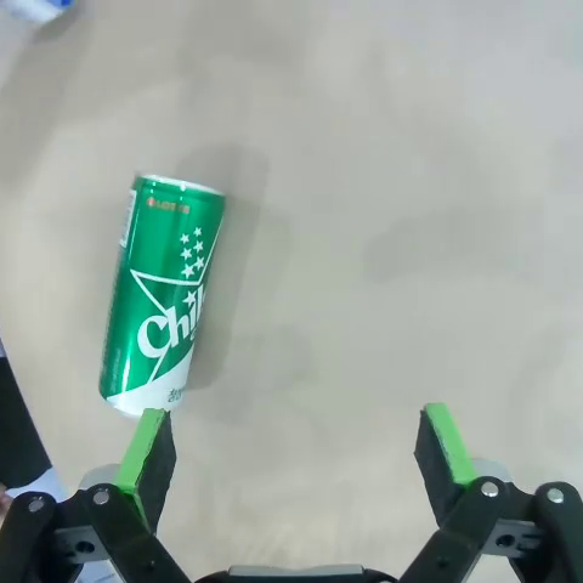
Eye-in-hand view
How wide is the green can @ (173, 224), for grasping purposes?
=> 5.0 cm.
camera to the green can @ (173, 224) distance pls
=> 21.4 cm.
